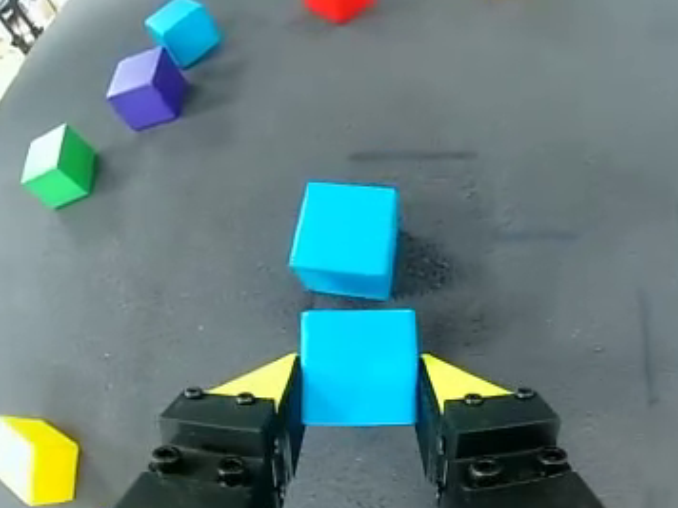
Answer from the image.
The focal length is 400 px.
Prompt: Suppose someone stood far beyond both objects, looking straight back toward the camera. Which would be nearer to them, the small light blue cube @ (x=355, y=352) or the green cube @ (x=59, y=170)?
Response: the green cube

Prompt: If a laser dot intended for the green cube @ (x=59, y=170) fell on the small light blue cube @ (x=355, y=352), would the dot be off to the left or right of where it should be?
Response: right

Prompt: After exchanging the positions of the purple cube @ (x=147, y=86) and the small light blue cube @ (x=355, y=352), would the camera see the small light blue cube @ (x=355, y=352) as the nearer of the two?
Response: no

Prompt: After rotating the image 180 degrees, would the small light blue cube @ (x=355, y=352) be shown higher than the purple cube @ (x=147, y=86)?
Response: yes

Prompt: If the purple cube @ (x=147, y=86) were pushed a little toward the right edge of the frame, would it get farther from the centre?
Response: no

